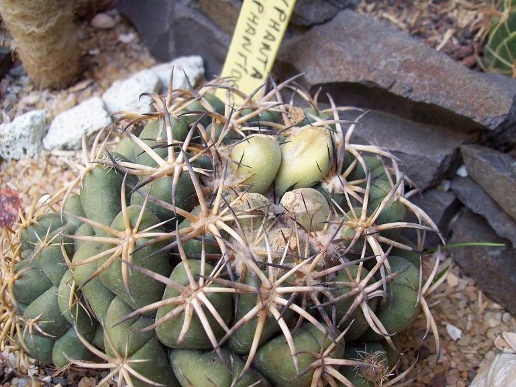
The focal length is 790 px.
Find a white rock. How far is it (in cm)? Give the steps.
Position in the image: (76, 125)
Opposite edges: (43, 145), (103, 107)
Size in the image = sqrt((103 - 43)^2 + (145 - 107)^2) = 71 px
Real size: about 5.5 cm
Distance = focal length * real size / size in the image = 790 * 5.5 / 71 = 61.2 cm
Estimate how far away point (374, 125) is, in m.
0.596
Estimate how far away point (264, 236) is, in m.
0.411
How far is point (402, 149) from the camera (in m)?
0.577
